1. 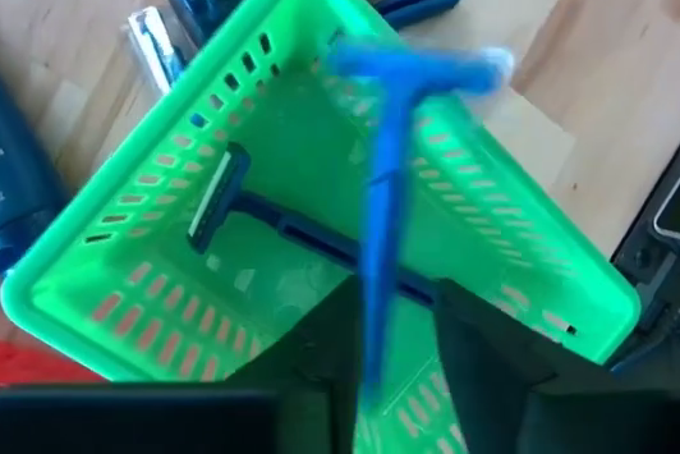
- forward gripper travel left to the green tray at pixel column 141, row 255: 38 mm
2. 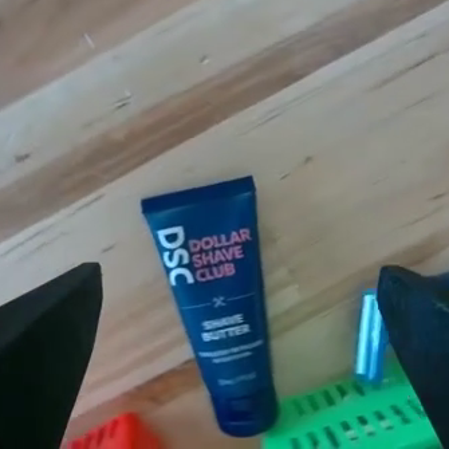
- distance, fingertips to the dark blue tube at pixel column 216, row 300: 64 mm
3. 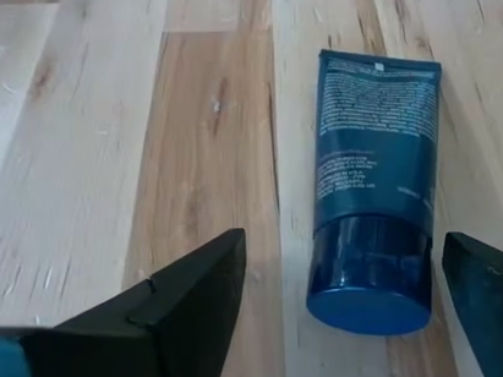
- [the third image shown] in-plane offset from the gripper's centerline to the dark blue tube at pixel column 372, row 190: 5 mm right, 21 mm up
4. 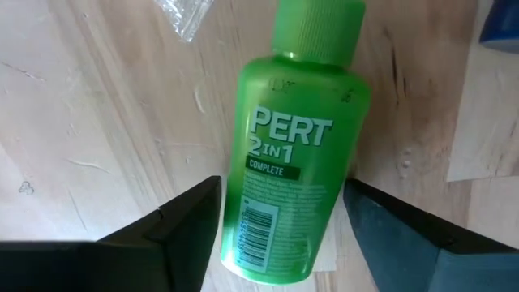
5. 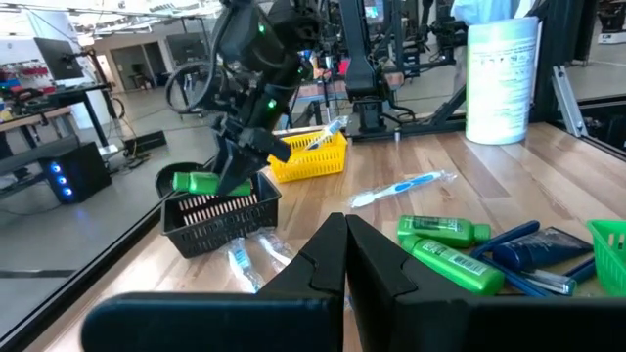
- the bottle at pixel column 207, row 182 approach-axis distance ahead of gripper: 283 mm
